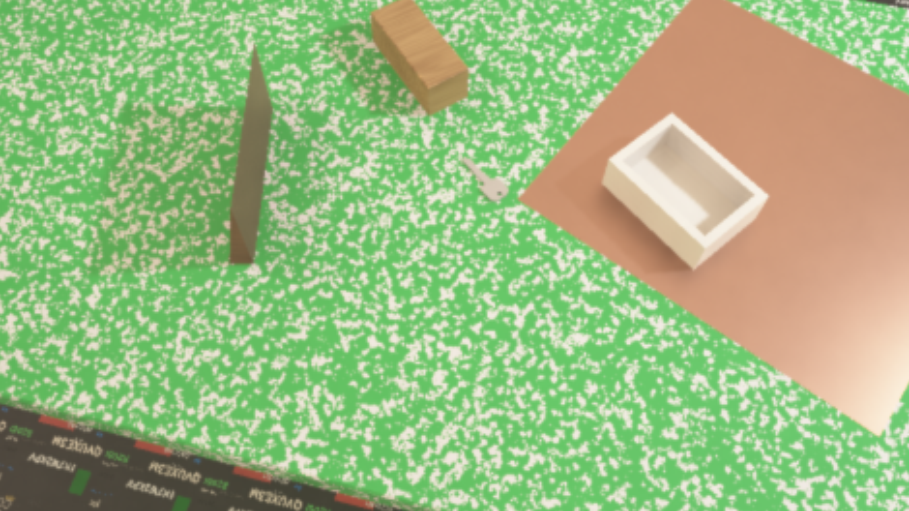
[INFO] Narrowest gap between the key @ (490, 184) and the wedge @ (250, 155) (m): 0.169
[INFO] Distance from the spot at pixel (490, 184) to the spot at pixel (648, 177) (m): 0.133
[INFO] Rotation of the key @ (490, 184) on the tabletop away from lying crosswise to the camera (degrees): 52
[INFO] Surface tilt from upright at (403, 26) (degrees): 90
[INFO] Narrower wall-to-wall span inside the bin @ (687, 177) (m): 0.059
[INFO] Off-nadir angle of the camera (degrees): 27
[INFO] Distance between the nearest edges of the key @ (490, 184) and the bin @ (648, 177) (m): 0.080
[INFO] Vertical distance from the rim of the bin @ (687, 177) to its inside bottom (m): 0.029
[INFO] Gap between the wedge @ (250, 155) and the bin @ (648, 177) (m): 0.286
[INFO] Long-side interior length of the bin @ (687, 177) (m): 0.090
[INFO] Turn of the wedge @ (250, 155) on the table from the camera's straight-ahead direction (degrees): 2
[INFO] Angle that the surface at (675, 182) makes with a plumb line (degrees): 90
